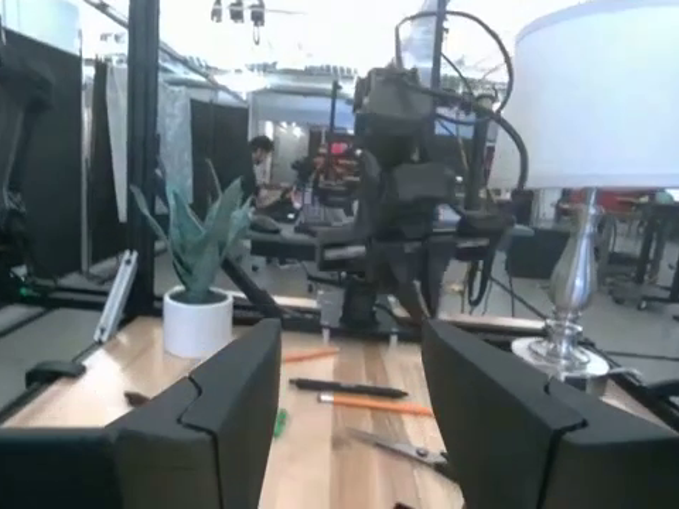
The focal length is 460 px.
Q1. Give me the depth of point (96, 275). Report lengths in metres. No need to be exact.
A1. 3.59

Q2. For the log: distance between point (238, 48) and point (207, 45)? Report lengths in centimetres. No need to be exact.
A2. 30

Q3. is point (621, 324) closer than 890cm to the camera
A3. Yes.

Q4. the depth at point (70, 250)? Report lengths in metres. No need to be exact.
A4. 3.39

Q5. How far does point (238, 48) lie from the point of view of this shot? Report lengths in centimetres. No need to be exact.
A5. 411

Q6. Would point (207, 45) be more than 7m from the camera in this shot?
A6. No.

